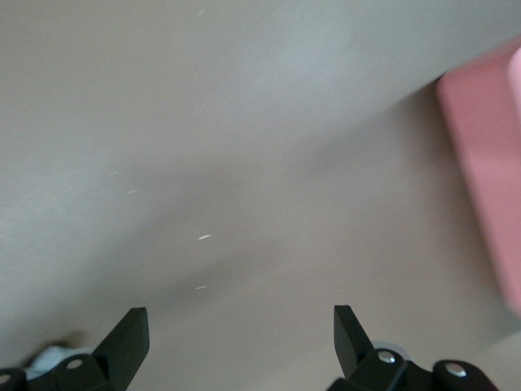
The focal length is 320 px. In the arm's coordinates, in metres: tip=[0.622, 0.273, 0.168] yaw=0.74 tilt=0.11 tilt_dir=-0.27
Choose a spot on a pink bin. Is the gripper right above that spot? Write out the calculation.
Pink bin: at (480, 93)
Spot straight below the gripper: (240, 221)
Gap right in the image: about 0.201 m
Gap up in the image: about 0.121 m
Image right, in the arm's axes = (cos(yaw), sin(yaw)) = (cos(0.74), sin(0.74)) = (0.738, 0.674)
Image up, in the arm's axes = (-sin(yaw), cos(yaw)) = (-0.674, 0.738)
Move = gap right * image right + gap up * image up = 0.201 * (0.738, 0.674) + 0.121 * (-0.674, 0.738) = (0.067, 0.225) m
Target = tip + move = (0.622, 0.273) + (0.067, 0.225) = (0.689, 0.498) m
Distance to move = sqrt(0.067^2 + 0.225^2) = 0.235 m
Lined up (within 0.02 m)? 0.235 >= 0.02, so no
